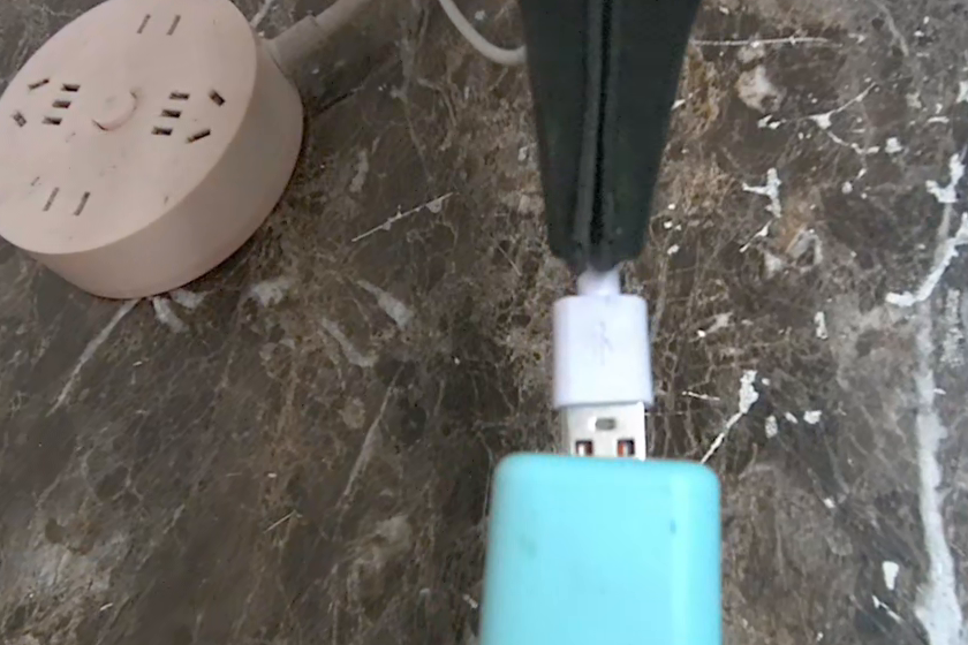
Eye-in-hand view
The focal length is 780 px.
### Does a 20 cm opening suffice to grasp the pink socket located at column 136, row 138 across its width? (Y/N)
Y

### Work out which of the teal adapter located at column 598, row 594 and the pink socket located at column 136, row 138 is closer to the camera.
The teal adapter

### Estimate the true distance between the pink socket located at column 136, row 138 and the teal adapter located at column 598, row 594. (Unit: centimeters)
About 23 cm

